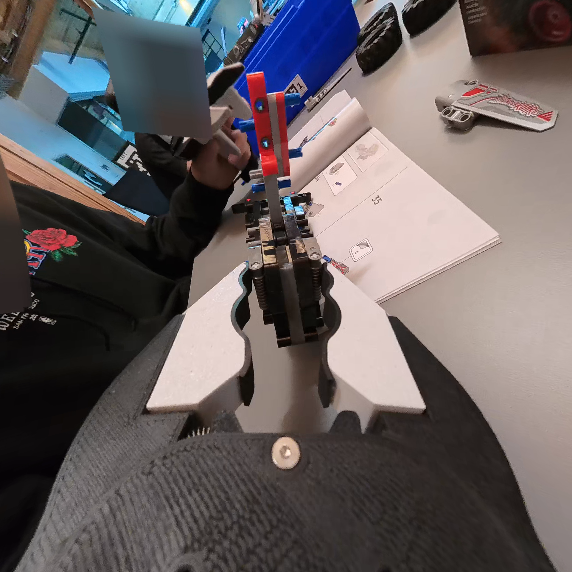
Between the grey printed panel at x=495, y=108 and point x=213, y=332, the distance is 0.217 m.
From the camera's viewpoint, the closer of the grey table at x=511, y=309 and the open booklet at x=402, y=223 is the grey table.
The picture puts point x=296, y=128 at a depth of 0.430 m.
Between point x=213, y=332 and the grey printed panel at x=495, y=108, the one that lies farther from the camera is the grey printed panel at x=495, y=108.
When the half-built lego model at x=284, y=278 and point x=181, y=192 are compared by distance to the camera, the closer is the half-built lego model at x=284, y=278.
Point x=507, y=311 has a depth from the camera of 0.107 m.
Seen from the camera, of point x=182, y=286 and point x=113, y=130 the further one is point x=113, y=130.
